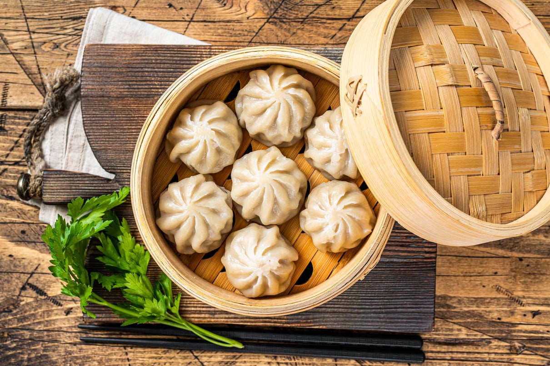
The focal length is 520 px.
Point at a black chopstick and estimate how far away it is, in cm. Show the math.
Location: (275, 348)
Edges: (80, 339), (424, 356)
Size in the image = √((424 − 80)² + (356 − 339)²) = 344 px
Actual size ≈ 23.9 cm
Distance from the camera = focal length × actual size ÷ size in the image = 520 × 23.9 ÷ 344 = 36.1 cm
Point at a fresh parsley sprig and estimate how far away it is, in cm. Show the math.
Location: (117, 263)
Edges: (58, 217), (241, 347)
Size in the image = √((241 − 58)² + (347 − 217)²) = 224 px
Actual size ≈ 14.2 cm
Distance from the camera = focal length × actual size ÷ size in the image = 520 × 14.2 ÷ 224 = 33.0 cm
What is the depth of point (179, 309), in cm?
34.8
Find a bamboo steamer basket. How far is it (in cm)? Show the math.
Location: (210, 264)
Edges: (194, 67), (296, 311)
Size in the image = √((296 − 194)² + (311 − 67)²) = 264 px
Actual size ≈ 16.1 cm
Distance from the camera = focal length × actual size ÷ size in the image = 520 × 16.1 ÷ 264 = 31.7 cm
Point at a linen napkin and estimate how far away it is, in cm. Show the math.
Location: (70, 125)
Edges: (39, 217), (131, 19)
Size in the image = √((131 − 39)² + (217 − 19)²) = 218 px
Actual size ≈ 16.1 cm
Distance from the camera = focal length × actual size ÷ size in the image = 520 × 16.1 ÷ 218 = 38.4 cm
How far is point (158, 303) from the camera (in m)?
0.331
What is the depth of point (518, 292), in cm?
39.4
